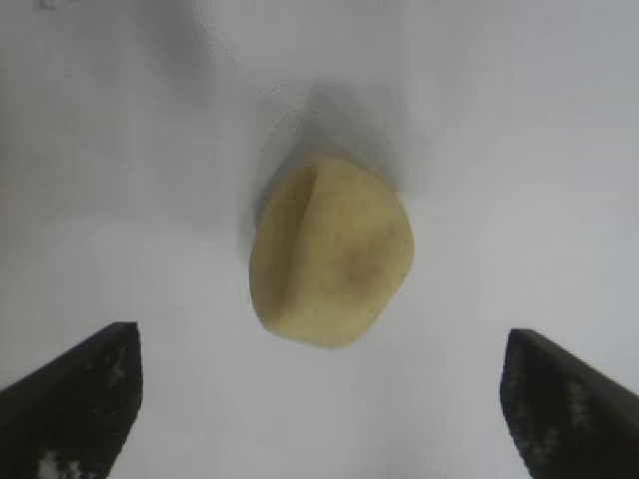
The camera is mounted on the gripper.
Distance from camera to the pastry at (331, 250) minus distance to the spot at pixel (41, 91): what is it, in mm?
-26 mm.
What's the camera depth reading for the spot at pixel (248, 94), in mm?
183 mm.
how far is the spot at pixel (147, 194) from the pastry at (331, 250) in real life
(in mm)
80 mm.
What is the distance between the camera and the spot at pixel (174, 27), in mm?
179 mm.
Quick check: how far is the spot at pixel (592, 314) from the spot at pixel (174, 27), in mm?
185 mm.
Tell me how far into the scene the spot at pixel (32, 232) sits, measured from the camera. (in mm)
202 mm.
